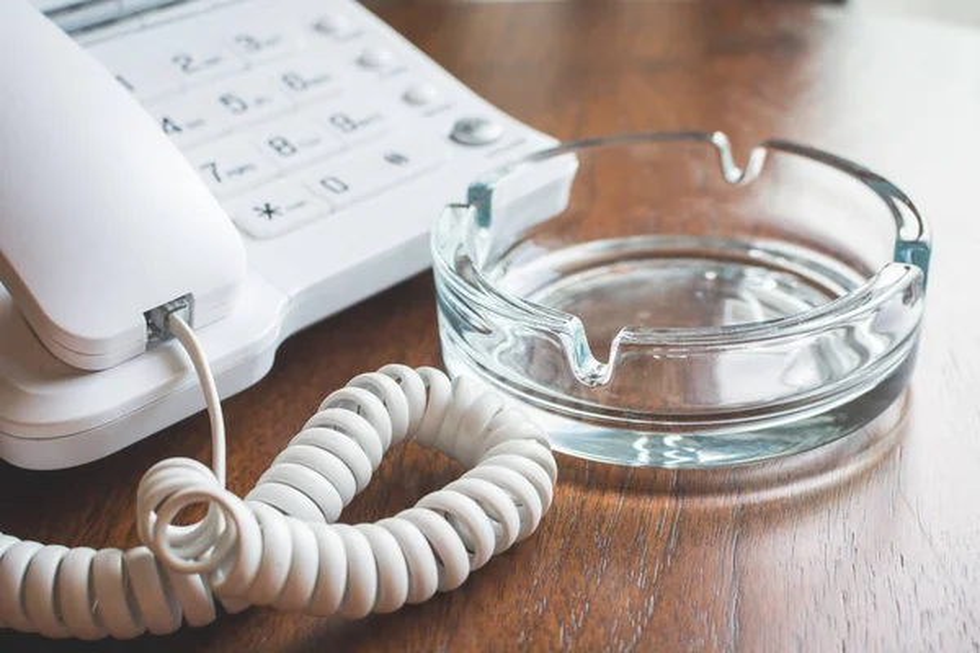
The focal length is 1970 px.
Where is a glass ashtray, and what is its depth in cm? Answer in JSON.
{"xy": [683, 294], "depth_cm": 45.7}
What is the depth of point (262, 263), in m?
0.422
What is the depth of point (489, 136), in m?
0.472
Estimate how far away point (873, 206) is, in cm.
45.2
